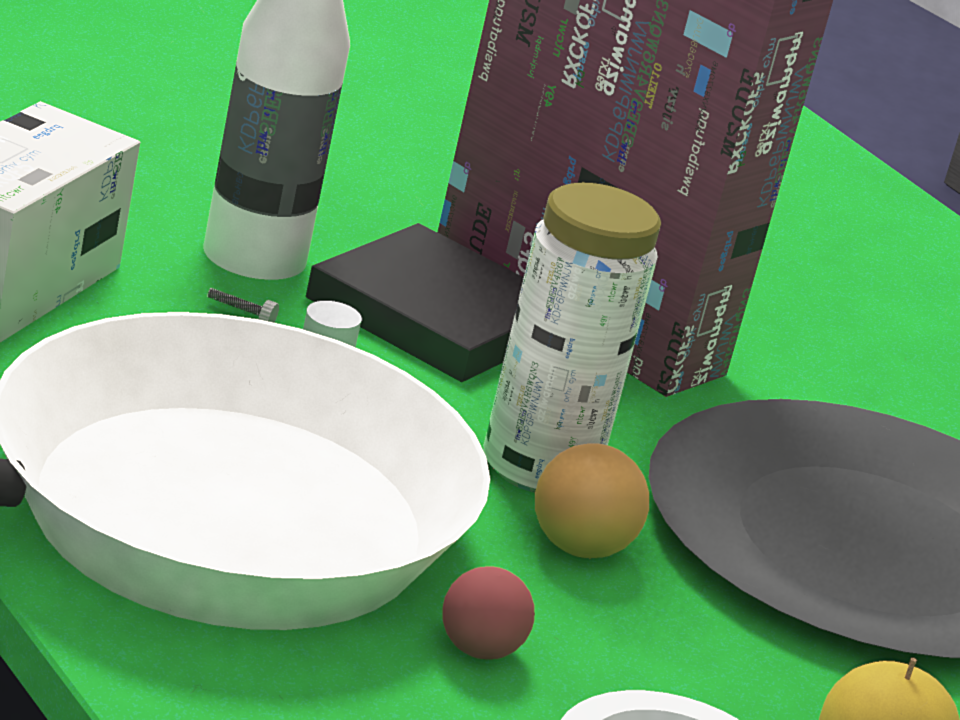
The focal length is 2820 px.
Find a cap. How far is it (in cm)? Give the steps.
Pixel: (333, 321)
Opposite edges: (307, 311), (358, 328)
Size in pixels = sqrt((358 - 307)^2 + (328 - 311)^2) = 54 px
Real size ≈ 3.0 cm
Distance from the camera = focal length * real size / size in pixels = 2820 * 3.0 / 54 = 156.7 cm
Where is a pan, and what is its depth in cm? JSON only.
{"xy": [235, 467], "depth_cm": 140.4}
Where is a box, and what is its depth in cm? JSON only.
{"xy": [426, 298], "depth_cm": 156.9}
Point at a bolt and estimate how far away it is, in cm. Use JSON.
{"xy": [239, 303], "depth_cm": 154.7}
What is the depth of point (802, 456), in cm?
153.1
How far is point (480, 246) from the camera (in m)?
1.644
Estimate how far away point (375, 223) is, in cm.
169.0
